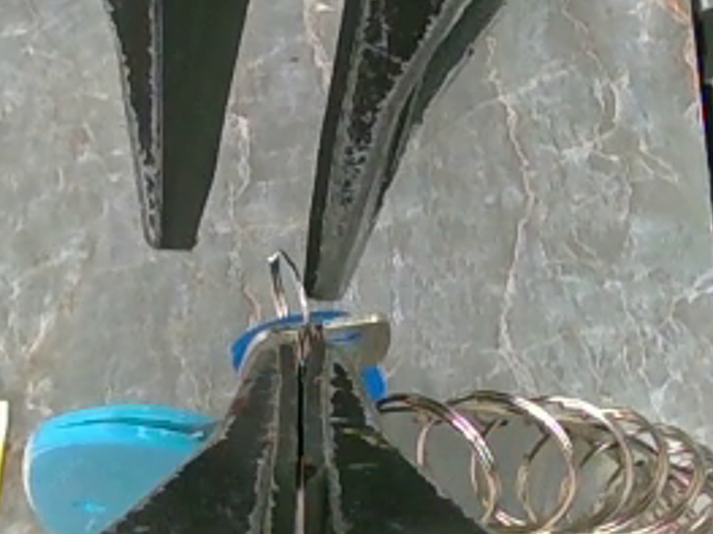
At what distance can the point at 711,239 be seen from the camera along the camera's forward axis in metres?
0.376

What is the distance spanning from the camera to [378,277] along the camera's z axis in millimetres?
392

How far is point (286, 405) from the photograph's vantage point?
0.123 m

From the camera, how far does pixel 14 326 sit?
411mm

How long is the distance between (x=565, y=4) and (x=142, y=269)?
0.201 meters

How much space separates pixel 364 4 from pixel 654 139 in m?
0.294

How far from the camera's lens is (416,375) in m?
0.373

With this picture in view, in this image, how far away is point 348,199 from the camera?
14.6 cm

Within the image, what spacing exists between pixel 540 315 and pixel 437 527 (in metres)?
0.292

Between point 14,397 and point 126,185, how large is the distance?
0.096 m

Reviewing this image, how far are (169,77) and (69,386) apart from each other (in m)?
0.276

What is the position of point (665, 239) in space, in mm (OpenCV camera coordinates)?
(109, -10, 379)

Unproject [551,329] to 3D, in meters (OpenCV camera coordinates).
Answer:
(0.067, 0.021, 0.372)

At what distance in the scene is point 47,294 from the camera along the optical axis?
1.362 ft

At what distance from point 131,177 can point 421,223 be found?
0.123 meters

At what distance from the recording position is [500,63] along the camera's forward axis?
425 mm

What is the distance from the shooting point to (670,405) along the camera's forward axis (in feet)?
1.159

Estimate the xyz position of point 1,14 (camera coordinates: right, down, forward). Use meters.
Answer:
(-0.167, -0.118, 0.488)
